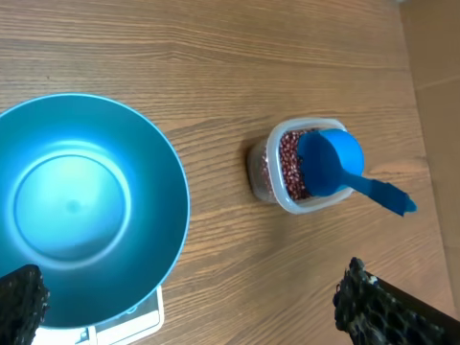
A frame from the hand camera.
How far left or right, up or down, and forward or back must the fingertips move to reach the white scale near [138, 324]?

left: 62 millimetres, down: 211 millimetres and forward: 149 millimetres

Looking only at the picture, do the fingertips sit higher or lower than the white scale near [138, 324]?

higher

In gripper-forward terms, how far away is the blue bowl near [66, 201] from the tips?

173 millimetres

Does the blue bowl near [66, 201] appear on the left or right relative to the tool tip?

left

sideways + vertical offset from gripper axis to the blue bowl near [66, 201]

left: 120 millimetres and down: 77 millimetres

